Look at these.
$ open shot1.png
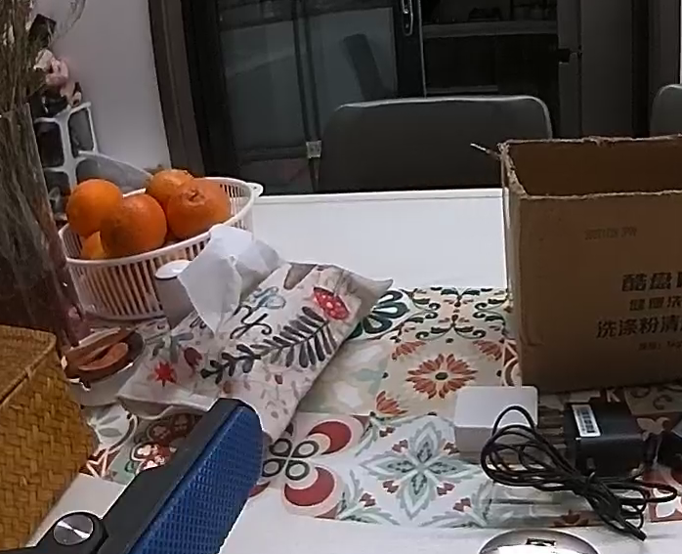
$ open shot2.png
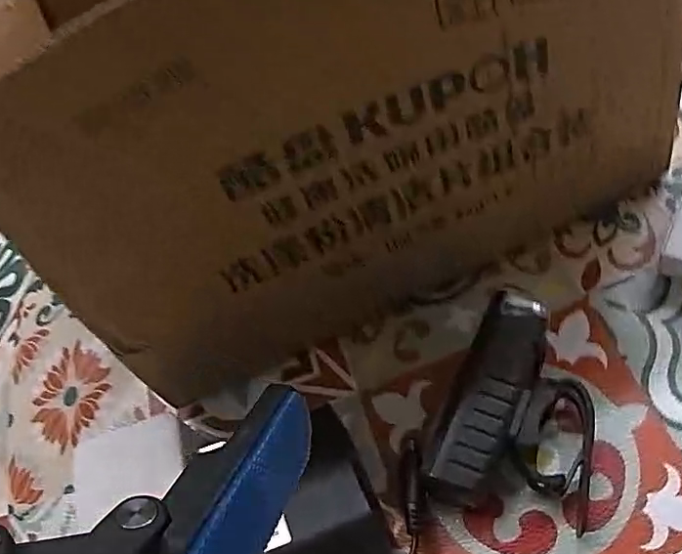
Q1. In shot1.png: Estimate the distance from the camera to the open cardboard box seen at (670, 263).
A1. Around 33.8 cm.

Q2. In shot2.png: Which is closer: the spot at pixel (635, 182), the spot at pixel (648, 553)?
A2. Looks like the spot at pixel (648, 553).

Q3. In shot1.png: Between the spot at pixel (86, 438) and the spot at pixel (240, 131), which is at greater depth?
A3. The spot at pixel (240, 131), it's more distant.

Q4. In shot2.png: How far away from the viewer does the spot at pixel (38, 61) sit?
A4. About 12.3 cm from the camera.

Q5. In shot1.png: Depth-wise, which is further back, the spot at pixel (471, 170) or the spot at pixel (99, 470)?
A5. The spot at pixel (471, 170) is the more distant one.

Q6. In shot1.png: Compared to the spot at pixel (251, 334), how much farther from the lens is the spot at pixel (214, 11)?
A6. About 132.6 cm further away.

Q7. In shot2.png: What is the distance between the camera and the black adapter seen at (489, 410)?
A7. I'd say 17.1 cm.

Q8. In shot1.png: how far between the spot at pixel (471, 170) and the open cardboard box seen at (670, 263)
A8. Close to 55.7 cm.

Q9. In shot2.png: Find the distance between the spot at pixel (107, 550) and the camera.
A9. Maybe 7.6 cm.

